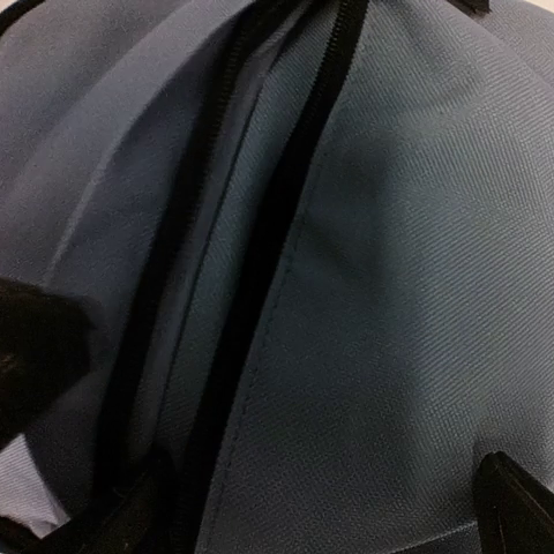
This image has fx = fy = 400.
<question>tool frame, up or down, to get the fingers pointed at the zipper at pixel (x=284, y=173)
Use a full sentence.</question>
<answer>To aim directly at the zipper at pixel (x=284, y=173), the end effector must shift, in its own frame, up.</answer>
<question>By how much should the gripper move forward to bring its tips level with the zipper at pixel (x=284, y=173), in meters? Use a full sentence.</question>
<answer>Along the gripper's pointing direction, the zipper at pixel (x=284, y=173) lies ahead of the fingertips by 0.04 m.</answer>
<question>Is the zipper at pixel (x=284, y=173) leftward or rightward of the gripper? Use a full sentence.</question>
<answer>With the gripper as reference, the zipper at pixel (x=284, y=173) sits to the left.</answer>
